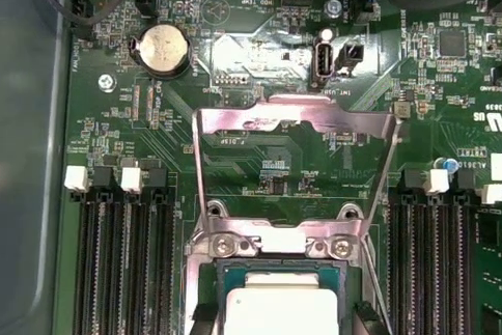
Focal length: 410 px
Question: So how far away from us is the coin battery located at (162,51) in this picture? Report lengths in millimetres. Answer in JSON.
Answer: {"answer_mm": 167}

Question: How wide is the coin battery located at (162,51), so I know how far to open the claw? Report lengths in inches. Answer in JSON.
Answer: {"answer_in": 0.8}

